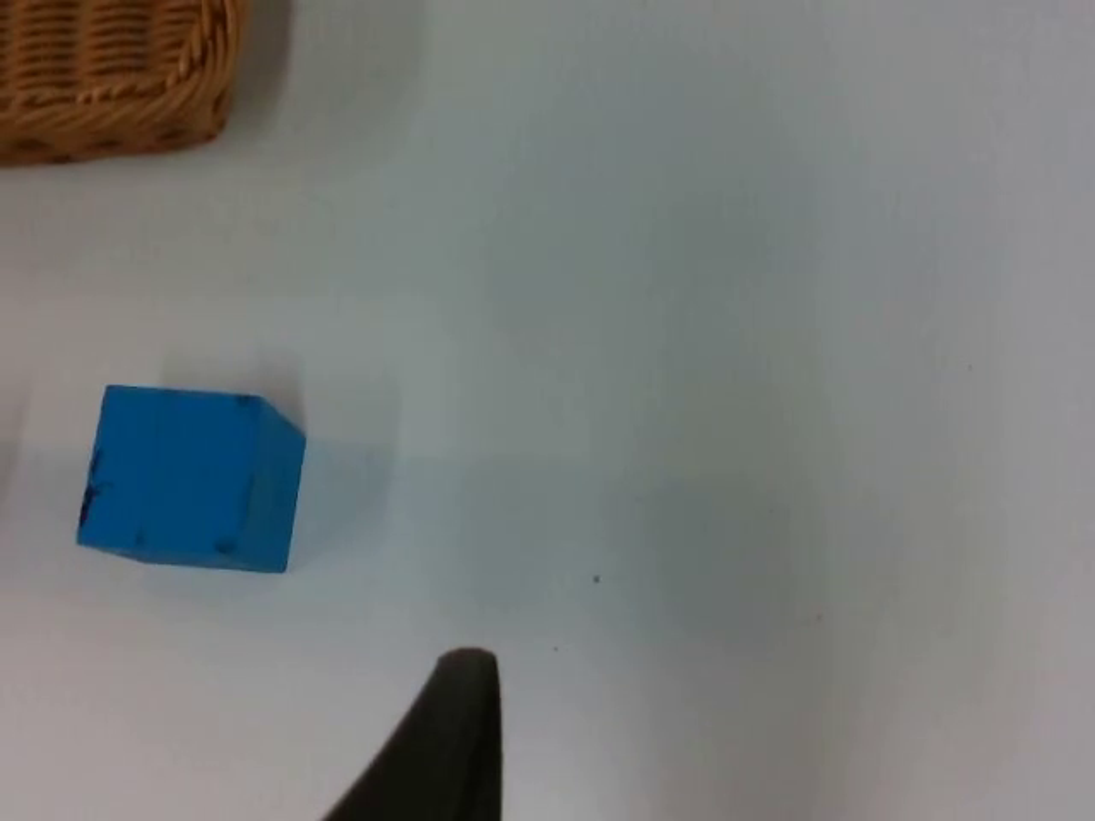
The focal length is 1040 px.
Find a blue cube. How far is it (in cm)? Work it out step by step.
Location: (195, 471)
Edge pixels: (92, 464), (297, 491)
Apparent size = √((297 − 92)² + (491 − 464)²) = 207 px
Physical size ≈ 6.4 cm
Depth = focal length × physical size / apparent size = 1040 × 6.4 / 207 = 32.2 cm
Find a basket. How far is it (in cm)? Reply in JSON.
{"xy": [149, 89], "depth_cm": 32.5}
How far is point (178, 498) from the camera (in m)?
0.310
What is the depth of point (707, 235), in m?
0.375
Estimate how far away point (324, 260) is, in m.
0.380
